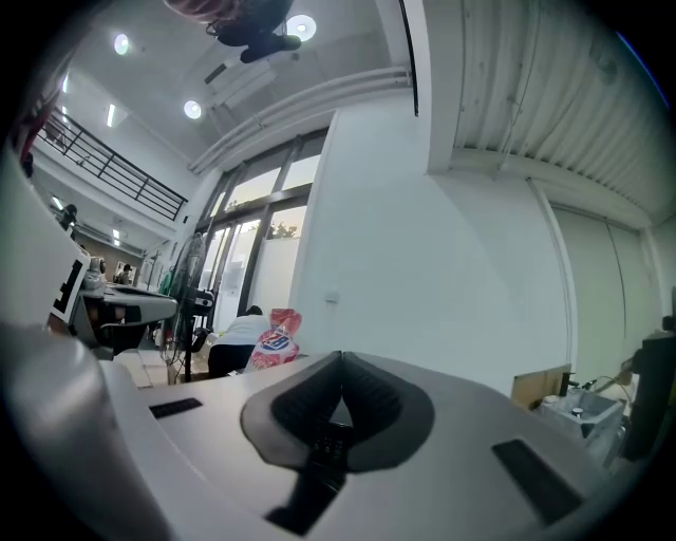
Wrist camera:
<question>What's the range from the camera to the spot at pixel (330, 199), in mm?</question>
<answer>1660mm.</answer>
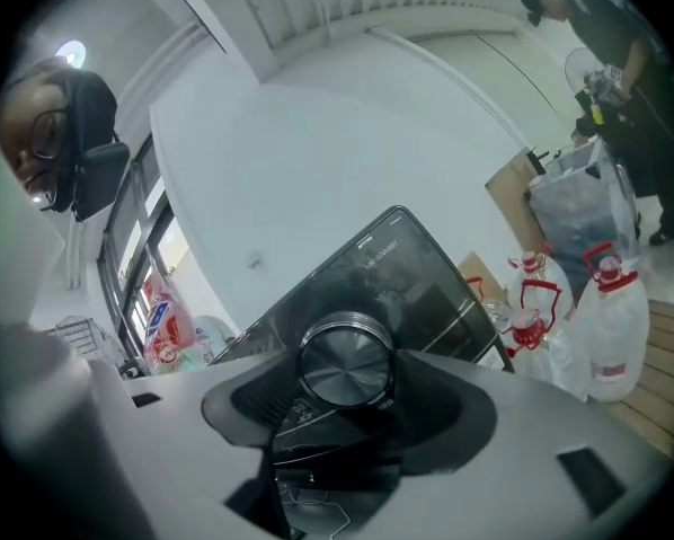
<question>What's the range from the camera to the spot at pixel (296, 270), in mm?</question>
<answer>1023mm.</answer>
